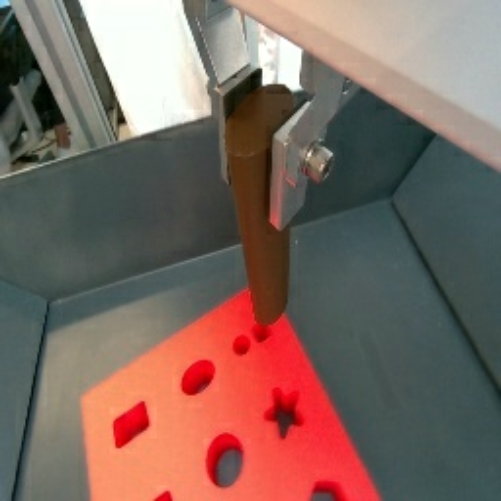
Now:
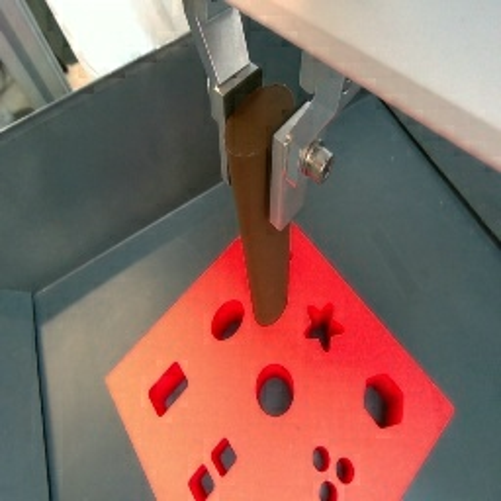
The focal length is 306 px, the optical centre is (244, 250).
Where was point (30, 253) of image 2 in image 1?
[52, 266]
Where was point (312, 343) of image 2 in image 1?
[270, 426]
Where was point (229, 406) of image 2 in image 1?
[180, 461]
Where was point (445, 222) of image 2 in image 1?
[440, 344]
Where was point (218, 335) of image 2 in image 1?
[186, 389]
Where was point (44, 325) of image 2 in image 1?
[50, 333]
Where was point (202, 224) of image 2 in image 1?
[203, 281]
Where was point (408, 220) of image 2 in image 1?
[400, 331]
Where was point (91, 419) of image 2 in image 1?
[65, 431]
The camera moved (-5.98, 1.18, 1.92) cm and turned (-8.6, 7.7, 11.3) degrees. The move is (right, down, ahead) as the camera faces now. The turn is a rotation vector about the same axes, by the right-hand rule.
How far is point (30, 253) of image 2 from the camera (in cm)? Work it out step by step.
Match in image 1: (52, 266)
Lens distortion: small
Corrected for the turn = (52, 266) rotated by (8.6, -7.7, -11.3) degrees = (-6, 265)
Disparity in x = -6 - 30 = -36 px
Pixels from centre = -6 - 244 = -250 px
Depth = (focal length × move right - pixels from centre × move ahead) / disparity = (306 × (-5.98) - (-250) × 1.92) / (-36) = (-1829.88 - (-480)) / (-36) = -1349.88 / (-36) = 37.5 cm
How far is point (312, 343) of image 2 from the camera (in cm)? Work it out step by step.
Match in image 1: (270, 426)
Lens distortion: small, but non-square pixels can throw off triangulation
Depth ≈ 28.9 cm
